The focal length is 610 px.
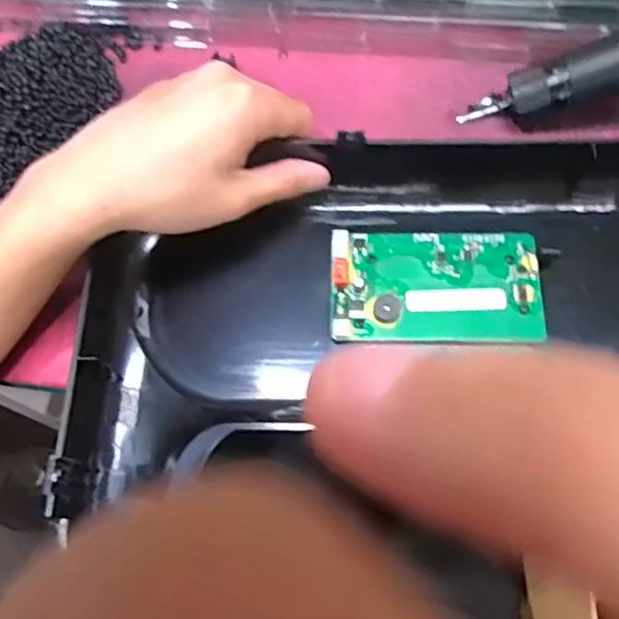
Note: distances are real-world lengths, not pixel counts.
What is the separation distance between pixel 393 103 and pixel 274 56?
3.20 inches

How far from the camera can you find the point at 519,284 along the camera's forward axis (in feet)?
1.030

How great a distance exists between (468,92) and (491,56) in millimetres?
26

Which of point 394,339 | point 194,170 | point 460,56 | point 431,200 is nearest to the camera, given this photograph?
point 194,170

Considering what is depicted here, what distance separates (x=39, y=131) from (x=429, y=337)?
0.256 metres

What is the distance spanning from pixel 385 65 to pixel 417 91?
0.087 ft

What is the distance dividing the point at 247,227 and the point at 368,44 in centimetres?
14.3

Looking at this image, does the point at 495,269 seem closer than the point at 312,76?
Yes

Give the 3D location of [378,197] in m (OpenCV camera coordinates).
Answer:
(0.038, -0.063, 0.341)

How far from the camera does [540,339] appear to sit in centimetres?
30.4

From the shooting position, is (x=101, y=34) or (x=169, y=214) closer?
(x=169, y=214)

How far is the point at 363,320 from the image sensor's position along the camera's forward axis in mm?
309

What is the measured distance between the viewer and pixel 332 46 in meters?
0.382

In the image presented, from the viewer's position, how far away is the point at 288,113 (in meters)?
0.292

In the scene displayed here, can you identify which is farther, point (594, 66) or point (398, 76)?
point (398, 76)

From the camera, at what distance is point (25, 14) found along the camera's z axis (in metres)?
0.396

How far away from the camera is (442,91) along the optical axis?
373 mm

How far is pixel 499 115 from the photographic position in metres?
0.362

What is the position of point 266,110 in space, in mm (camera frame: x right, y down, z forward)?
(-20, -92, 281)

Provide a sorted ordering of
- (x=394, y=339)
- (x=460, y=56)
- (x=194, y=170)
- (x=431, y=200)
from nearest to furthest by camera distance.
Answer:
(x=194, y=170) < (x=394, y=339) < (x=431, y=200) < (x=460, y=56)

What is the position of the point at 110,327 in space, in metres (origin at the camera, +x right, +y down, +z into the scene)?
(-0.105, 0.009, 0.320)

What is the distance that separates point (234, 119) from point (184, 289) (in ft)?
0.345

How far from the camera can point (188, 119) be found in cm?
27.4
